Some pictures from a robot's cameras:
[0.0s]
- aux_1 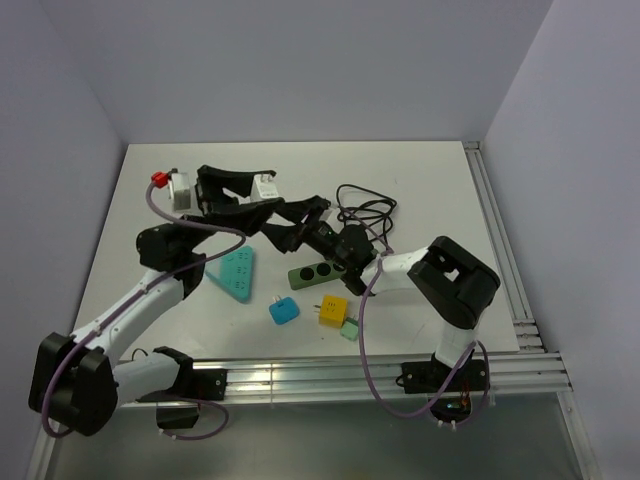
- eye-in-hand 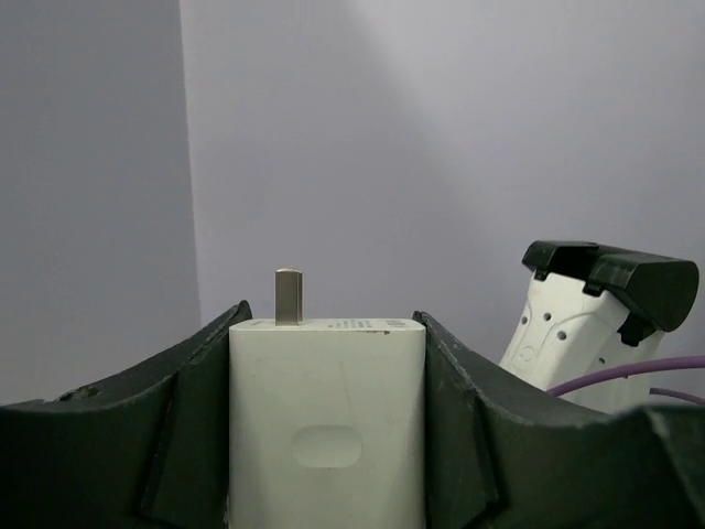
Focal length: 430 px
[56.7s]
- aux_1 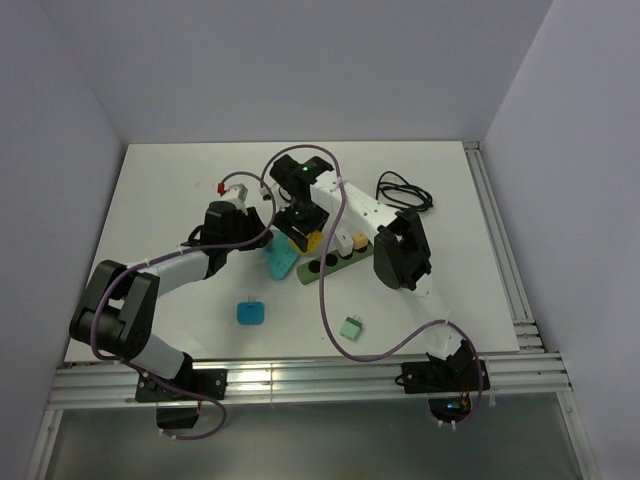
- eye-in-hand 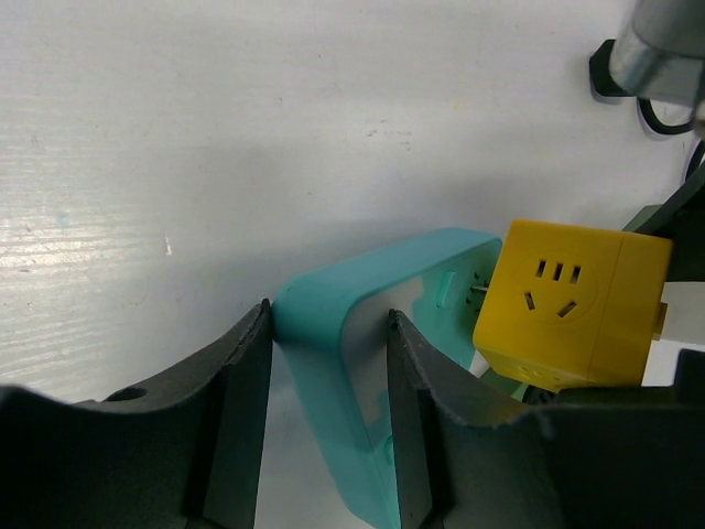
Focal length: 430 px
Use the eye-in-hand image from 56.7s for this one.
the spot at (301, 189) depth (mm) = 208
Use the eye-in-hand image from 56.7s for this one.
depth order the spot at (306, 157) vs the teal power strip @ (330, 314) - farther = spot at (306, 157)
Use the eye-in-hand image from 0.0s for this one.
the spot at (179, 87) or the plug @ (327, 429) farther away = spot at (179, 87)
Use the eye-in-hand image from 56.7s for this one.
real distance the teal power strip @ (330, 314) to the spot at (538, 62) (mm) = 245
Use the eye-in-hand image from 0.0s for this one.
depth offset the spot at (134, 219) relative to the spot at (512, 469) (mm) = 677
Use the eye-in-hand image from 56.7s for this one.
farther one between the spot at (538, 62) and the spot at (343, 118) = spot at (538, 62)
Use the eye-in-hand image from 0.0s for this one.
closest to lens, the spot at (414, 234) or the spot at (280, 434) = spot at (280, 434)
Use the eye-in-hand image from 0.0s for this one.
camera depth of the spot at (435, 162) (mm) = 749
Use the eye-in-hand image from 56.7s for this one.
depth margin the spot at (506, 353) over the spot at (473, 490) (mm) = 107
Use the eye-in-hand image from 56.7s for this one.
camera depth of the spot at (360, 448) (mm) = 167
